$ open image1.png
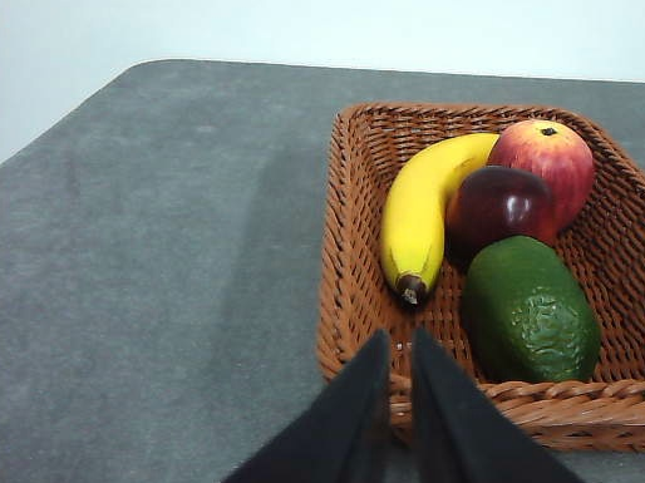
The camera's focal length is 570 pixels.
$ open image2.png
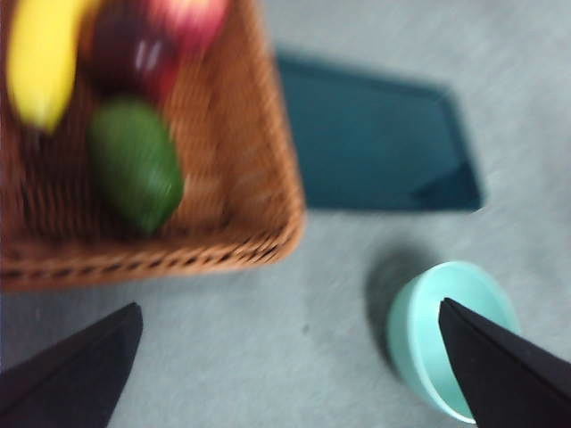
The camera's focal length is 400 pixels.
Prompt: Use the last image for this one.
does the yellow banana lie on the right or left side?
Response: Left

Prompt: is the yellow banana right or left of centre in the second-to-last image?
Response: Right

